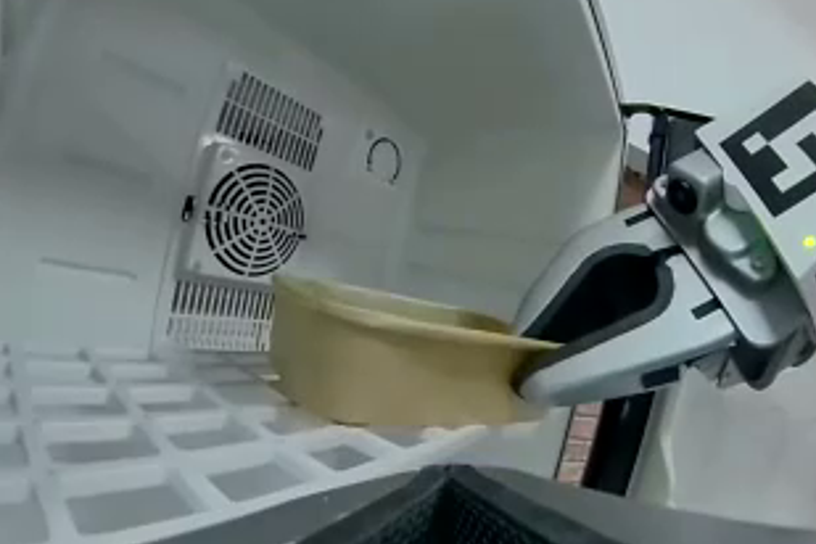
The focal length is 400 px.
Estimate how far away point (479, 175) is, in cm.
38.0
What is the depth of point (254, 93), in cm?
25.7
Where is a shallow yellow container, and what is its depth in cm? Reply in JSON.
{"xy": [360, 357], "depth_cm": 15.0}
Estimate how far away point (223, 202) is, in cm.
24.8
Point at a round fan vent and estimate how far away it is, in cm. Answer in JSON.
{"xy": [254, 215], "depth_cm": 26.8}
